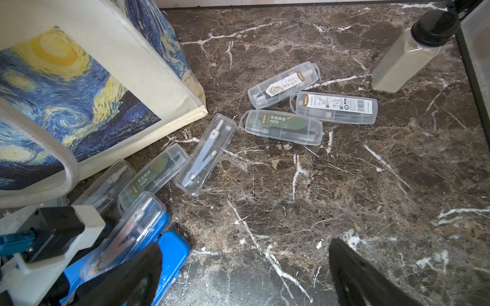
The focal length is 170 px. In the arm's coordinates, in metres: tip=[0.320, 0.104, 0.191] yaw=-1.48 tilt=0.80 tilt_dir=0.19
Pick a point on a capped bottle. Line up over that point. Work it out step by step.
Capped bottle: pixel (405, 61)
Spot straight below the gripper: (257, 228)
Offset right in the image ≈ 0.216 m
Offset up in the image ≈ 0.210 m
Image right, in the arm's axes = (cos(yaw), sin(yaw)) = (cos(-1.48), sin(-1.48)) = (0.091, -0.996)
Image up, in the arm's axes = (-sin(yaw), cos(yaw)) = (0.996, 0.091)
Move = offset right × image right + offset up × image up = 0.216 × (0.091, -0.996) + 0.210 × (0.996, 0.091) = (0.229, -0.196) m
New position = tip + move = (0.320, 0.104) + (0.229, -0.196) = (0.549, -0.092) m
Length of the move = √(0.229² + (-0.196)²) = 0.301 m
Lined up already (within 0.02 m)? 0.301 ≥ 0.02, so no
